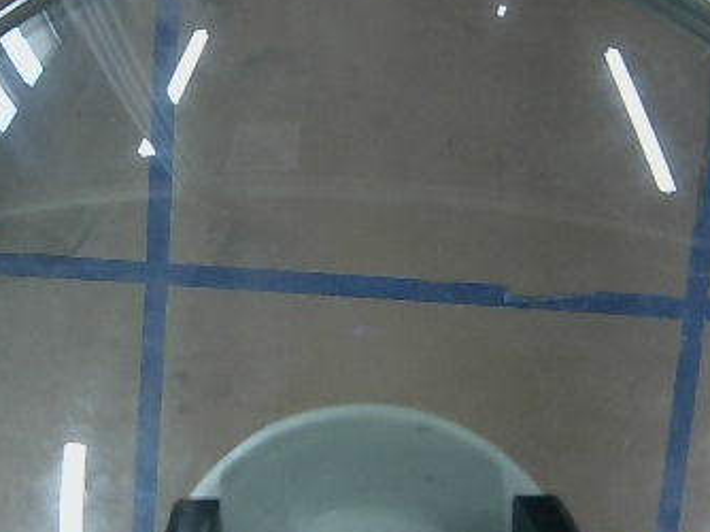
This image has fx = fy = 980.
what's the real distance the point at [411, 513] to the point at [421, 394]
(A) 28.9 cm
(B) 16.9 cm
(C) 9.9 cm
(D) 5.8 cm
Answer:
A
what's the real distance the point at [500, 333] to the point at [364, 518]
(A) 3.0 cm
(B) 13.8 cm
(C) 6.5 cm
(D) 29.4 cm
Answer:
D
what's the real distance the point at [309, 356] to the point at [264, 511]
(A) 153.9 cm
(B) 28.4 cm
(C) 49.8 cm
(D) 87.6 cm
Answer:
B
Depth of the point at [411, 513] from the viewer?
(A) 34.3 cm
(B) 15.9 cm
(C) 7.3 cm
(D) 3.4 cm
Answer:
B
Find the distance between the point at [455, 445] and the camera.
(A) 16.8 cm
(B) 33.5 cm
Answer:
A
